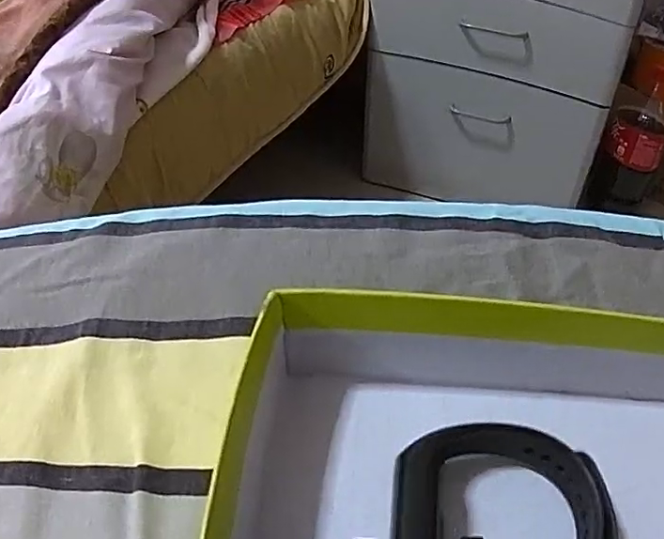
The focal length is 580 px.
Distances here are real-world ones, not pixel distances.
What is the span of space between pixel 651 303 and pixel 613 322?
2.38 inches

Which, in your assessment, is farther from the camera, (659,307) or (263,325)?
(659,307)

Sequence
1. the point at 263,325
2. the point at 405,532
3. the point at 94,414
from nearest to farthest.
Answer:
the point at 405,532 → the point at 263,325 → the point at 94,414

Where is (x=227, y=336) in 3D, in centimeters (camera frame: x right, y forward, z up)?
(-3.2, 17.5, -2.0)

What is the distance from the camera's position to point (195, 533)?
13.0 cm

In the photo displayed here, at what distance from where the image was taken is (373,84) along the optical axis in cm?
92.4

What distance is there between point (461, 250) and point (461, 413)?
0.068 m

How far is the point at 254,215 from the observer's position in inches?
8.50

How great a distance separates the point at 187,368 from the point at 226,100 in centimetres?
55.4

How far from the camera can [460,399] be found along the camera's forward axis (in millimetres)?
154

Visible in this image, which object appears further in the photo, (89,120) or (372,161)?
(372,161)

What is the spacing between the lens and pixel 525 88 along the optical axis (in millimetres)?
815

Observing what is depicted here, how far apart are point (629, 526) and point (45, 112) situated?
46.4 centimetres

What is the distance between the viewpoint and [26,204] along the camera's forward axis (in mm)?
388

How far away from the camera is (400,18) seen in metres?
0.822

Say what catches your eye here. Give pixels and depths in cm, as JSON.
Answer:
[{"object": "striped cloth", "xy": [29, 420], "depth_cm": 15.7}, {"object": "black wristband", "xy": [574, 504], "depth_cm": 12.3}, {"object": "cola bottle", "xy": [640, 152], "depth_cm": 86.8}]

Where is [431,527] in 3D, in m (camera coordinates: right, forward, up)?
(0.020, 0.112, -0.054)

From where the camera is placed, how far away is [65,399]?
16.1 cm
